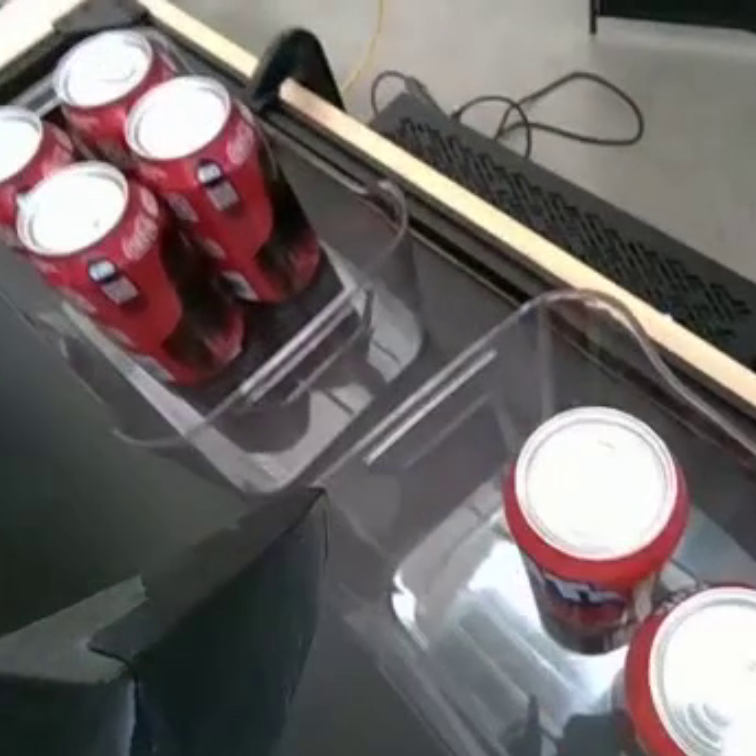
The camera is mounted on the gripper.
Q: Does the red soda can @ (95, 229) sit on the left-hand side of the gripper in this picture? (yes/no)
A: yes
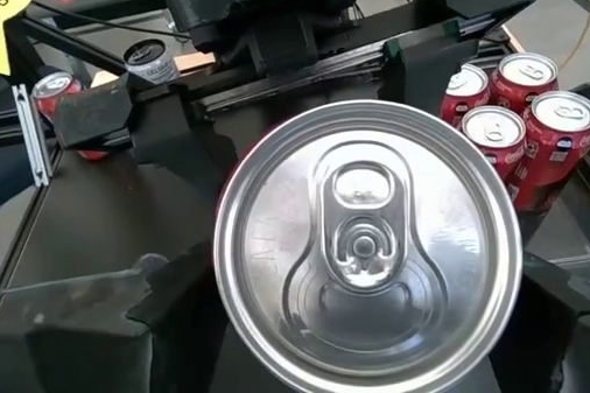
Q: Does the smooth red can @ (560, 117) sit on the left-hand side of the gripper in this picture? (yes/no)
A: no
